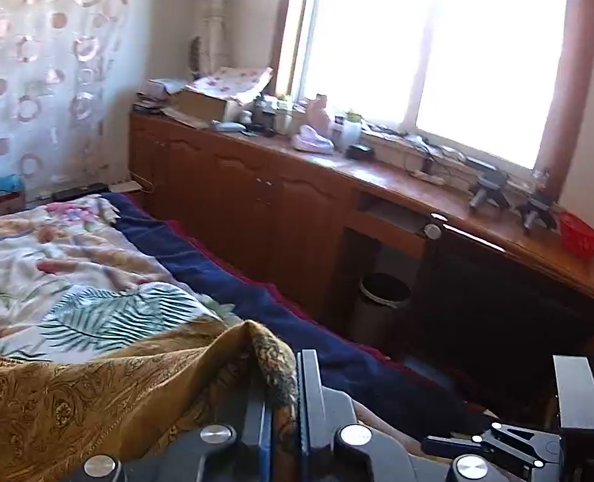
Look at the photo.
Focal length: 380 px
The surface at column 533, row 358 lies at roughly sixty-six centimetres from the camera.
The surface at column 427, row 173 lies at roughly one hundred forty-nine centimetres from the camera.
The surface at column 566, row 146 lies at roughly one hundred fifteen centimetres from the camera.
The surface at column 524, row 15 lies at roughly one hundred sixteen centimetres from the camera.
